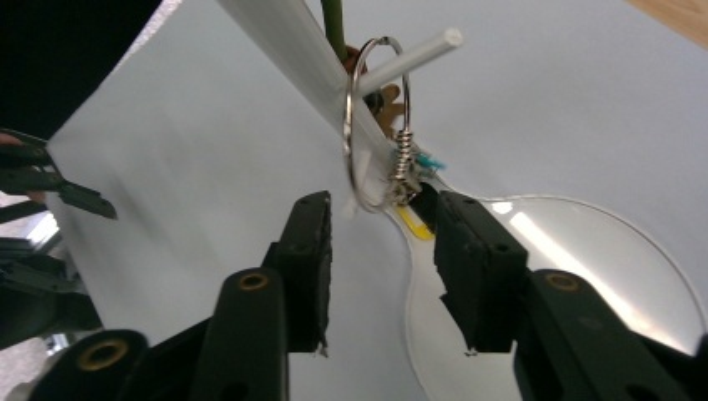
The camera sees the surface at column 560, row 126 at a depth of 9.9 in.
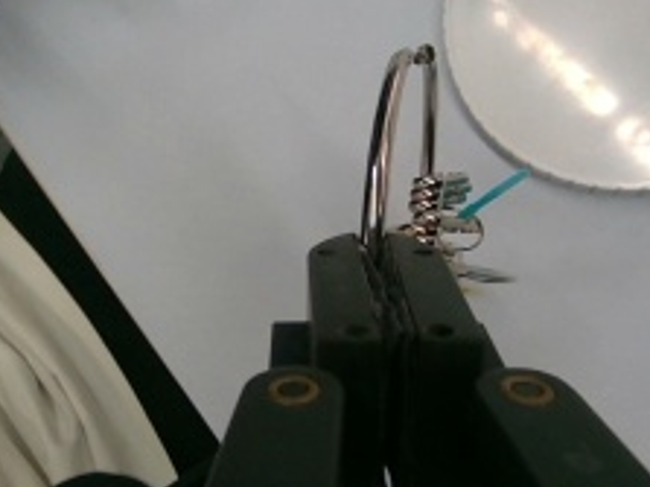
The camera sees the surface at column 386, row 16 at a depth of 13.1 in.
